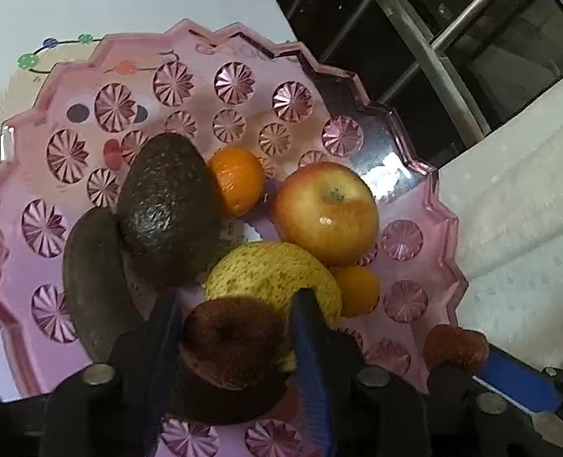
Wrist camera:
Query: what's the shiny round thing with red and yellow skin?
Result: It's an apple.
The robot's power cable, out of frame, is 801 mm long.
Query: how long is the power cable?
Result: The power cable is 801 mm long.
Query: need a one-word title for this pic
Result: Fruit
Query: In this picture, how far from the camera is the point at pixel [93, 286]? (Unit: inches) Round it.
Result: 6
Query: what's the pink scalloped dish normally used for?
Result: serving or holding food
